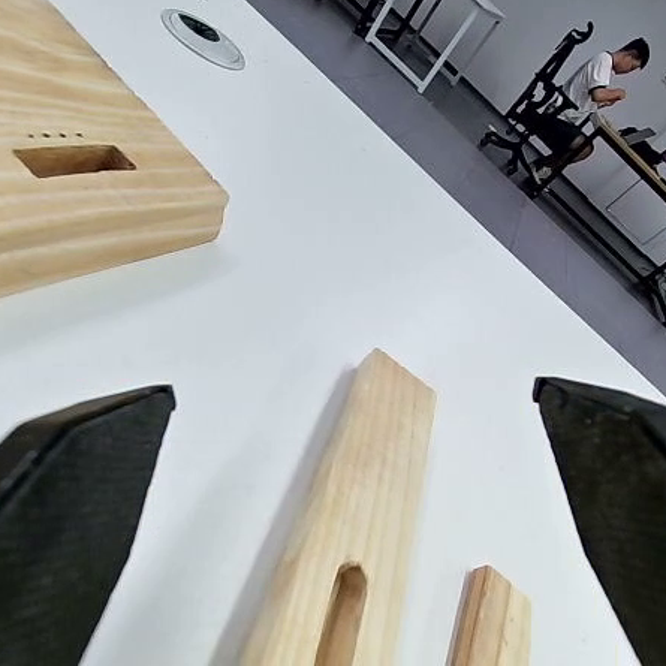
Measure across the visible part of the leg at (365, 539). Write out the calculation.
Real size ≈ 4.6 cm
Edges: (285, 502), (411, 560)
Size in pixels = √((411 - 285)² + (560 - 502)²) = 139 px
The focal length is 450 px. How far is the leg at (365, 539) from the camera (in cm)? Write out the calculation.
Depth = focal length · real size / size in pixels = 450 · 4.6 / 139 = 14.9 cm
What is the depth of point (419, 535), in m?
0.181
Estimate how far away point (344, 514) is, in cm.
14.0
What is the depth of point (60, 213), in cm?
14.0
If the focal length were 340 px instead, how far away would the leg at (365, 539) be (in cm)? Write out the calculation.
Depth = focal length · real size / size in pixels = 340 · 4.6 / 139 = 11.3 cm
